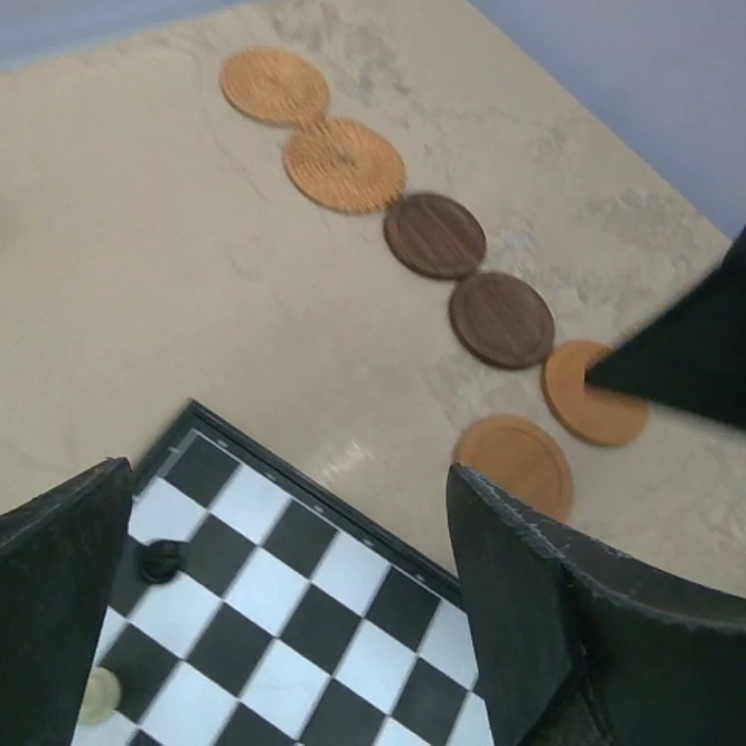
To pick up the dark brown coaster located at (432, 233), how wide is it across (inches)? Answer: 3.4 in or so.
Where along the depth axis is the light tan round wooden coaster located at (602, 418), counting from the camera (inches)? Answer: About 18.1 in.
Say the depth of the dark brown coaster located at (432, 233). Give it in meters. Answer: Approximately 0.506 m.
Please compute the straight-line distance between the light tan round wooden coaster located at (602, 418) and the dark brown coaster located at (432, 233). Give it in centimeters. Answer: They're about 19.9 cm apart.
